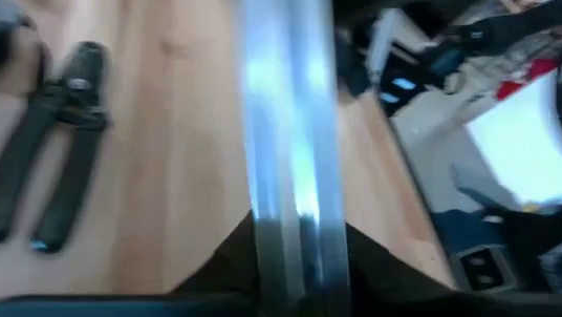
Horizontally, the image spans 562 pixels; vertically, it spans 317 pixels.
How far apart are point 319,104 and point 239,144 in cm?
23.6

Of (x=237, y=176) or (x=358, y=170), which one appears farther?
(x=358, y=170)

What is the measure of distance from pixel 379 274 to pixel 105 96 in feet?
0.808

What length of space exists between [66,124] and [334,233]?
0.210 meters

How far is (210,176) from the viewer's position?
0.261m

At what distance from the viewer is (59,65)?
23.8cm

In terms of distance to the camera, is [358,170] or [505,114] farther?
[505,114]

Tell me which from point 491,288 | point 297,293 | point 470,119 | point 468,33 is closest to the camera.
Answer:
point 297,293

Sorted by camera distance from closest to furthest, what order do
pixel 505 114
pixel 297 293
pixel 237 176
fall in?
pixel 297 293 < pixel 237 176 < pixel 505 114

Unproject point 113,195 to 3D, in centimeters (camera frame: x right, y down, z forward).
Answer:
(-10.6, 2.3, 20.8)

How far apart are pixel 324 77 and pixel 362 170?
1.096 ft

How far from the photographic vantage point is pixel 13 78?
0.699 feet

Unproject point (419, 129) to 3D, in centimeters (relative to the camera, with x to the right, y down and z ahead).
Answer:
(110.8, -22.9, 277.4)

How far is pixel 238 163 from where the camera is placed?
0.287 metres

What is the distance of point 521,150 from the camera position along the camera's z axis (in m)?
2.982

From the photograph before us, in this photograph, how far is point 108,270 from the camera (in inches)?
7.18

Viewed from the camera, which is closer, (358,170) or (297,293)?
(297,293)

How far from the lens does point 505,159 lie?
3.051m

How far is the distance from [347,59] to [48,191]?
391 mm

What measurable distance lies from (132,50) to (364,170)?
0.269 m

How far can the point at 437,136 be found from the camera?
9.505ft

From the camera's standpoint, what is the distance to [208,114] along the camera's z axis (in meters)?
0.299

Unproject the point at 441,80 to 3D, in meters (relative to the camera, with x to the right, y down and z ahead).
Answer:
(0.338, -0.164, 0.732)
